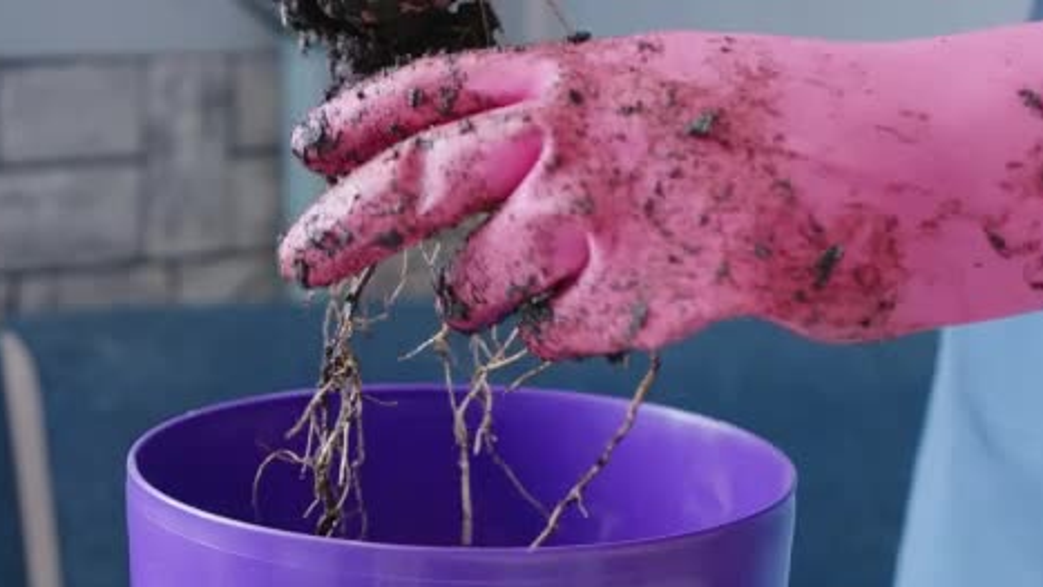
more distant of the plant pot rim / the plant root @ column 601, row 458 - the plant root
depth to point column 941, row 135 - 66.2 cm
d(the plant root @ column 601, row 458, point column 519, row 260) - 12.2 cm
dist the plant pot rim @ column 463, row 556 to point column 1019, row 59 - 24.4 cm
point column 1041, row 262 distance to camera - 67.8 cm
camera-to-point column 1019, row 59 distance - 69.1 cm
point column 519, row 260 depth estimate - 63.2 cm
